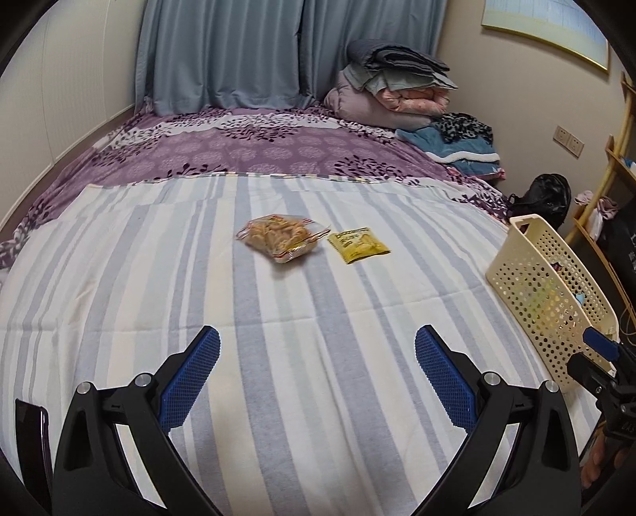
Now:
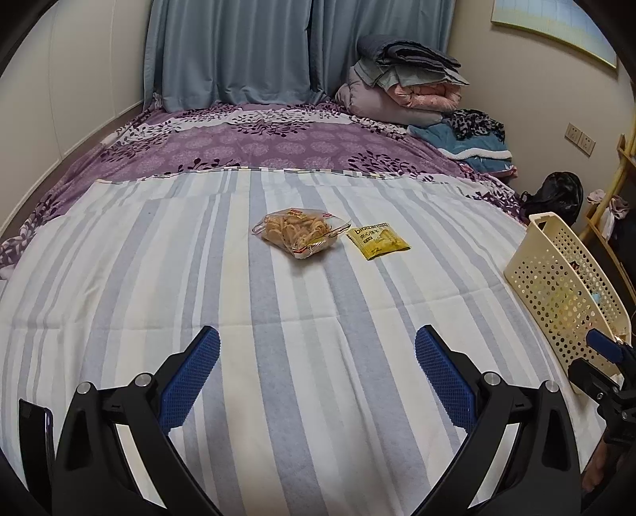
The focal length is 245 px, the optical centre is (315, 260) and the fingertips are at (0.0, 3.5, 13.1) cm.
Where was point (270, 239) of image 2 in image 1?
[253, 244]
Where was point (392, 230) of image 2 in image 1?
[372, 234]
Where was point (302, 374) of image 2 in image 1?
[282, 373]
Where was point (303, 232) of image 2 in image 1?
[284, 238]
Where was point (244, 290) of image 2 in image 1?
[228, 293]
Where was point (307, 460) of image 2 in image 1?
[287, 454]
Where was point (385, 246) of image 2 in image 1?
[364, 250]
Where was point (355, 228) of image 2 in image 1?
[336, 233]
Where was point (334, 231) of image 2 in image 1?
[314, 236]
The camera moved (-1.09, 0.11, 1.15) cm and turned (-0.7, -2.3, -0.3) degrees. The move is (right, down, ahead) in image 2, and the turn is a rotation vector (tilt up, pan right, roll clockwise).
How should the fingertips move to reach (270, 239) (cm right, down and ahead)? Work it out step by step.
Match in image 1: (253, 244)
Lens distortion: small
Corrected for the turn = (253, 244) rotated by (0.7, 2.3, 0.3) degrees = (263, 241)
Parallax in x = 263 - 270 = -7 px, too small to triangulate
Depth by eye ≈ 29.2 cm
Right of the camera = (x - centre x) · depth / focal length = (270 - 315) · 29.2 / 245 = -5.4 cm
Down from the camera = (y - centre y) · depth / focal length = (239 - 260) · 29.2 / 245 = -2.5 cm
Offset = (right, down, depth) - fingertips = (-5.4, -2.5, 29.2) - (0.0, 3.5, 13.1) = (-5.4, -6.0, 16.1) cm
Between the fingers? no
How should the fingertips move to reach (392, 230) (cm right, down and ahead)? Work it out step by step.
Match in image 1: (372, 234)
Lens distortion: small
Corrected for the turn = (372, 234) rotated by (0.7, 2.3, 0.3) degrees = (383, 231)
Parallax in x = 383 - 392 = -9 px, too small to triangulate
Depth by eye ≈ 34.0 cm
Right of the camera ≈ 11.1 cm
Down from the camera ≈ -4.4 cm
Offset = (right, down, depth) - fingertips = (11.1, -4.4, 34.0) - (0.0, 3.5, 13.1) = (11.1, -7.9, 20.9) cm
Between the fingers? no
